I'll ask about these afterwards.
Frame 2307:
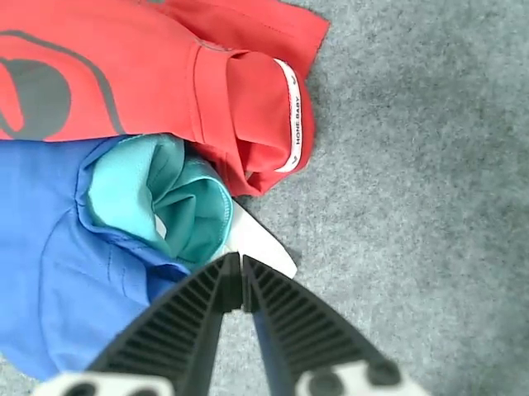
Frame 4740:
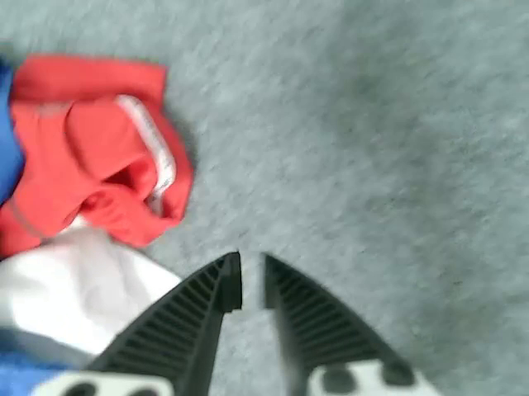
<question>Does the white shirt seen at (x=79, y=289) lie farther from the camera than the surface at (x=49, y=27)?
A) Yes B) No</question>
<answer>B</answer>
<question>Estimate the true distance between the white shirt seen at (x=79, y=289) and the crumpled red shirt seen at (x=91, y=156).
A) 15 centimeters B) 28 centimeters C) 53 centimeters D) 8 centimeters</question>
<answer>D</answer>
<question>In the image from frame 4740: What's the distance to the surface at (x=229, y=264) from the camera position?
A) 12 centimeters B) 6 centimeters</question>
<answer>A</answer>
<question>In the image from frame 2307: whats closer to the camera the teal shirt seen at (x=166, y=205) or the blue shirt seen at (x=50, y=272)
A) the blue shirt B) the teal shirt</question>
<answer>A</answer>
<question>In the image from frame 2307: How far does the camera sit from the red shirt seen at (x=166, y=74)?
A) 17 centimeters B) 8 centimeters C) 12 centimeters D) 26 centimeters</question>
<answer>A</answer>
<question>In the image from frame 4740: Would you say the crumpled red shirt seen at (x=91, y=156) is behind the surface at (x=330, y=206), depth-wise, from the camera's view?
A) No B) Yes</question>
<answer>A</answer>
